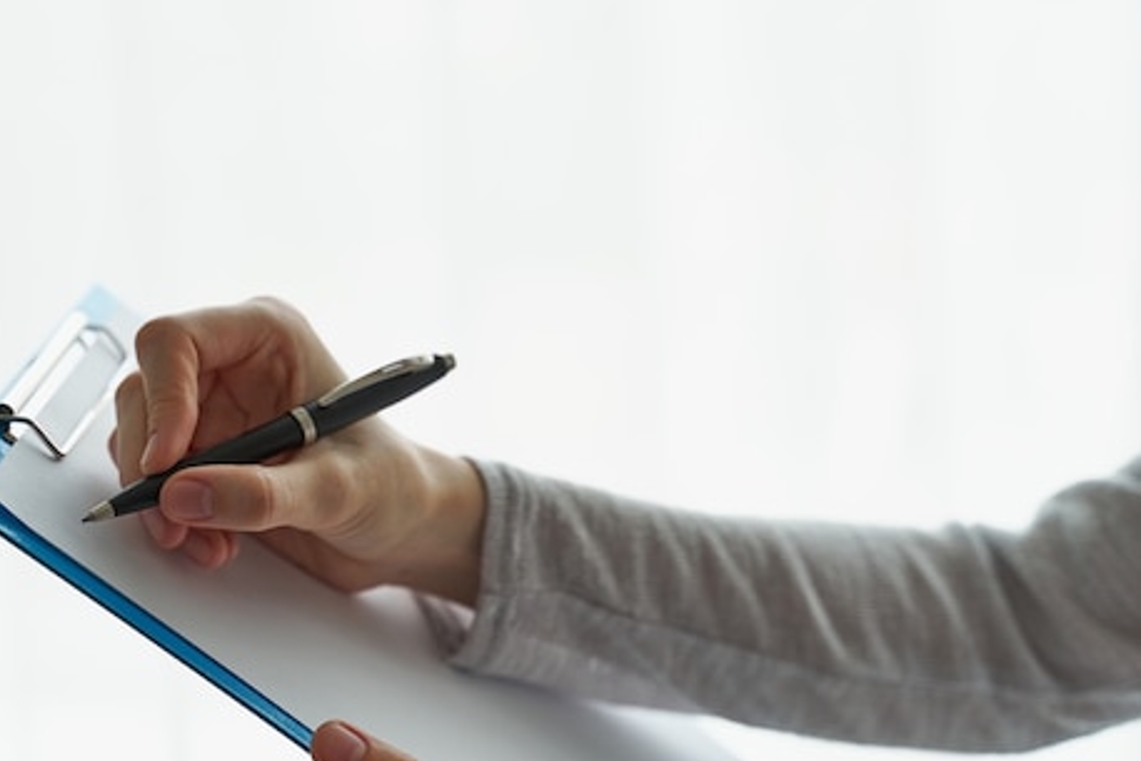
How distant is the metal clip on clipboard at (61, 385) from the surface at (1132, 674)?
42.1 cm
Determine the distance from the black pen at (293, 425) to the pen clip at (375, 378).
3.2 cm
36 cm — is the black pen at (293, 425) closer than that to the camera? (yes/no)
no
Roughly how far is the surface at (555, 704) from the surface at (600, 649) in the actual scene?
2.7 cm
